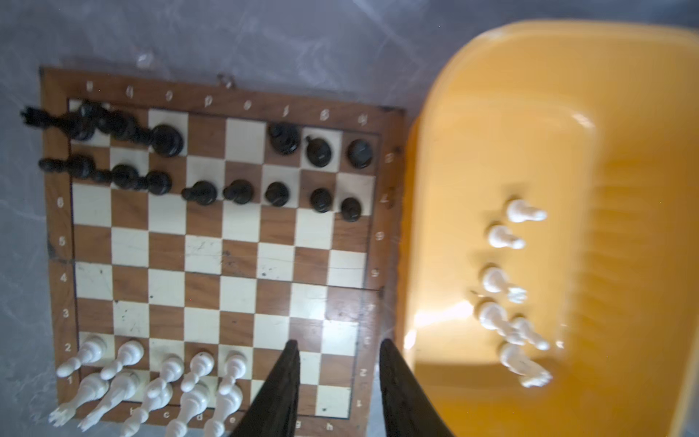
Give the cream-white pawn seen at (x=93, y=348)'s location relative to the fingertip point as (x, y, z) in centimetres; axes follow the camera with x right, y up, z backward.
Answer:
(-17.7, -3.9, -8.1)
